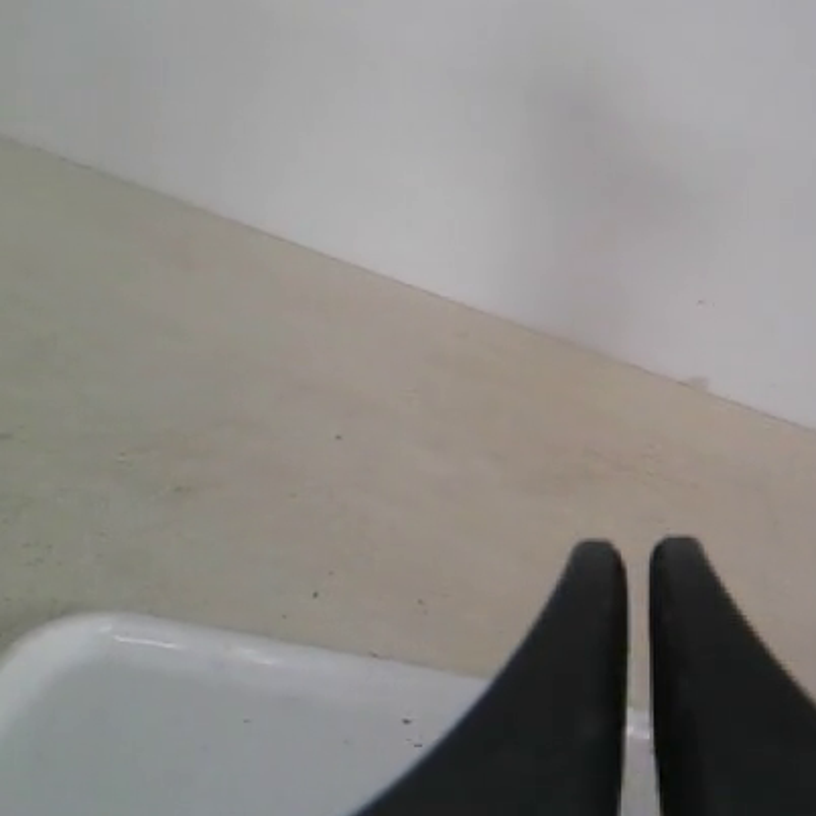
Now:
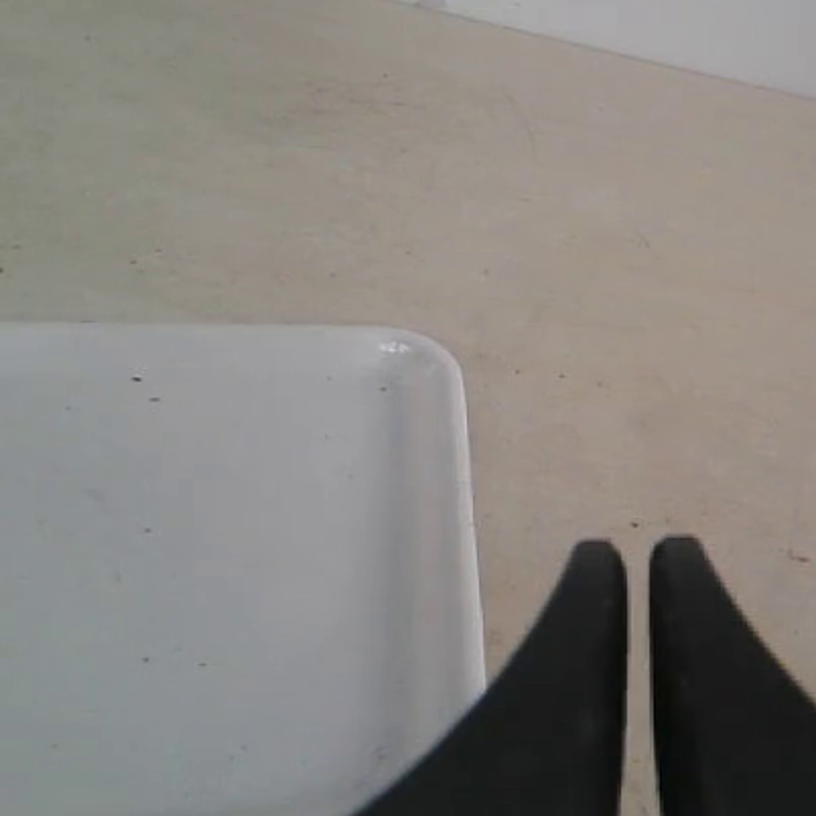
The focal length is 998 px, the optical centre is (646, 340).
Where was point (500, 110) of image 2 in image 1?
[747, 491]
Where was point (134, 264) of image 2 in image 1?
[420, 604]
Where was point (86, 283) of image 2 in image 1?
[379, 616]
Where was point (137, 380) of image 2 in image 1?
[405, 722]
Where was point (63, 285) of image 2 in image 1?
[361, 615]
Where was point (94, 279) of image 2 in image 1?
[386, 613]
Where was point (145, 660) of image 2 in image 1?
out of view
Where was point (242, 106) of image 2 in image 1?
[527, 463]
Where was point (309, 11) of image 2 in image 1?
[592, 380]
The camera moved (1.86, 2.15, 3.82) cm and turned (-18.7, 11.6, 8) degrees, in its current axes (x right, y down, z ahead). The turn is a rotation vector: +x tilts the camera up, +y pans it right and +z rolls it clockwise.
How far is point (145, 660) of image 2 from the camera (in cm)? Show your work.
Match in image 1: out of view, so can't triangulate
Depth by eye ≈ 27.6 cm
